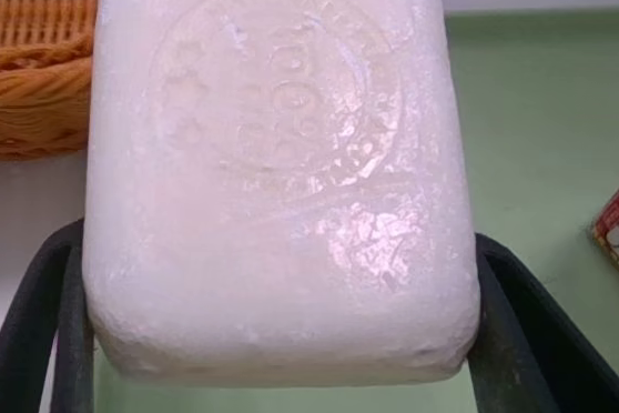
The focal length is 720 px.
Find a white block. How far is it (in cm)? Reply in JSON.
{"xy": [281, 250], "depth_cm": 10.9}
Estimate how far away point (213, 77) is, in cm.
11.7
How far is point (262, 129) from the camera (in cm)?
11.4
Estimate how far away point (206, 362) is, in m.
0.108
